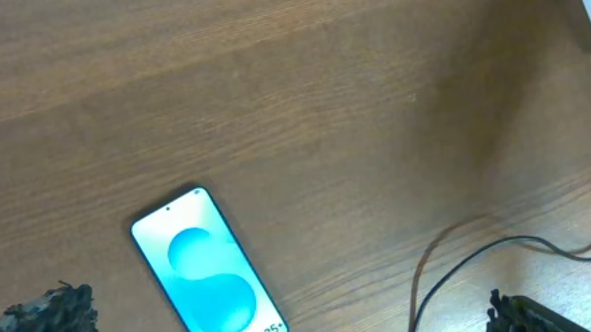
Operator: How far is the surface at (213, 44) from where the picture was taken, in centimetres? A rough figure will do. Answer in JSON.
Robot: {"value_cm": 42}
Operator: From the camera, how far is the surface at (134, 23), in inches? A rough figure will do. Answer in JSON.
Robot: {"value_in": 16}
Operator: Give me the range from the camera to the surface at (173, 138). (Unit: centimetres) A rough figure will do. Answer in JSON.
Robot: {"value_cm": 40}
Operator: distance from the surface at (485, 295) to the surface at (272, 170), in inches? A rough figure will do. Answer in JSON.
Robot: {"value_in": 10}
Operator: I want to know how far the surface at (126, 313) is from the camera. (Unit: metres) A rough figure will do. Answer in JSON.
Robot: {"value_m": 0.38}
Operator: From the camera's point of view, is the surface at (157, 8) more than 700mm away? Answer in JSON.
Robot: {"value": false}
